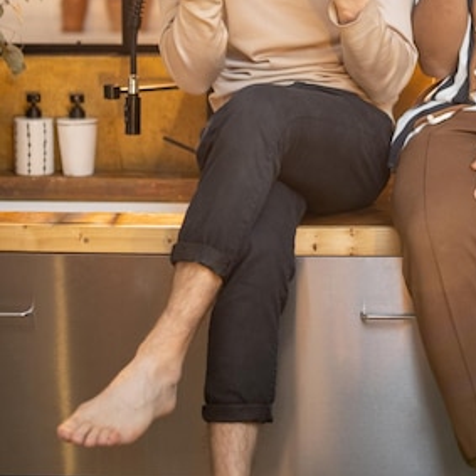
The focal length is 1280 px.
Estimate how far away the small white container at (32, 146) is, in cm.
305.1
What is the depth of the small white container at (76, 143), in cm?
306.1
